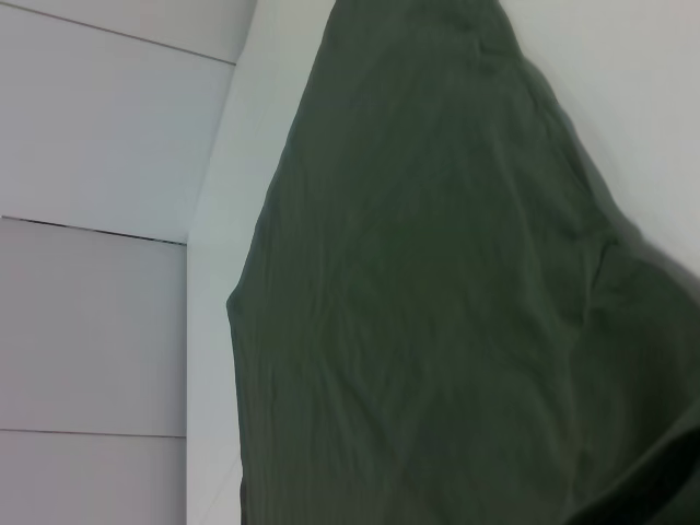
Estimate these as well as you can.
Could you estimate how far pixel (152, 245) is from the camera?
1.211 m
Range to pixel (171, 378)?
1.075 m
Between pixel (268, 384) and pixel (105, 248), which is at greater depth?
pixel (105, 248)
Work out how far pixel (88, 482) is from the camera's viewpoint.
0.932 m
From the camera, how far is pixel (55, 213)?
1.140 m
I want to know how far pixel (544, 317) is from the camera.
0.262 m
